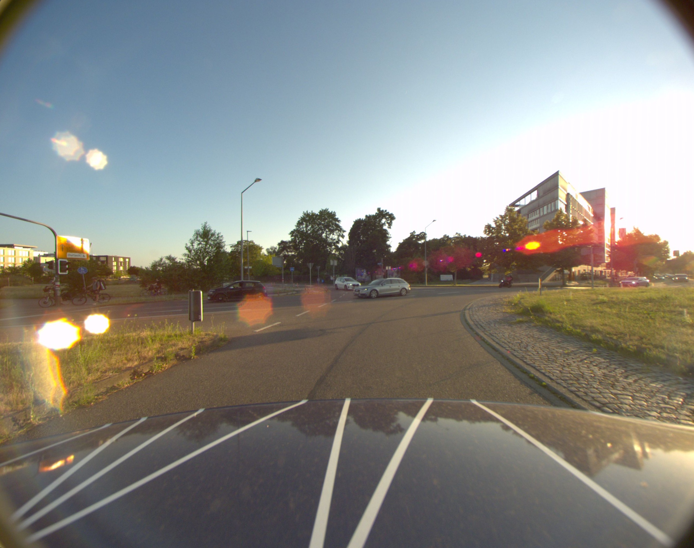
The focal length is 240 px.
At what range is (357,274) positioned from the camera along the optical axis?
50.1 meters

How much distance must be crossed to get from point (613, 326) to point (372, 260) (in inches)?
1756

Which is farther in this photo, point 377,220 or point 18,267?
point 18,267

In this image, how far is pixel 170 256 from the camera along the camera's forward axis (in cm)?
2549

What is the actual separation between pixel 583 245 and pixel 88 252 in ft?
193

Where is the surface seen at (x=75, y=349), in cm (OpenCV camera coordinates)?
(-555, 147, 496)

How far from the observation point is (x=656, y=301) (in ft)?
32.5

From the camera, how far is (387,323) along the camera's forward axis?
327 inches

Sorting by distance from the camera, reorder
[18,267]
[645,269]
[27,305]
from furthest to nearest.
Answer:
[18,267]
[645,269]
[27,305]

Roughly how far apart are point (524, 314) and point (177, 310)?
1654cm

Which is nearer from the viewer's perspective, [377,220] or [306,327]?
[306,327]

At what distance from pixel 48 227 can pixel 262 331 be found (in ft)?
62.5

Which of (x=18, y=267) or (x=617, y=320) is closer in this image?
(x=617, y=320)

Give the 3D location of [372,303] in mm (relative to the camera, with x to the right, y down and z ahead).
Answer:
(1442, 1595, 14798)

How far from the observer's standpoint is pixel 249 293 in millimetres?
17329

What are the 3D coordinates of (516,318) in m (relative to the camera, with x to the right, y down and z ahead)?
(5.64, 1.41, 8.16)

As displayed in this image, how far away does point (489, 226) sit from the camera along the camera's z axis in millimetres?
42181

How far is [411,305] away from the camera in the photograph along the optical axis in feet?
42.7

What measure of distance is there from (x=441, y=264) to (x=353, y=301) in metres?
64.7

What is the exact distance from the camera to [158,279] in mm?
22319

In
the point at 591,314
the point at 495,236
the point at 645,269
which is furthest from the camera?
the point at 645,269

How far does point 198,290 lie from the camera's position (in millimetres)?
28766

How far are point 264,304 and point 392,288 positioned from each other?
8.88 metres
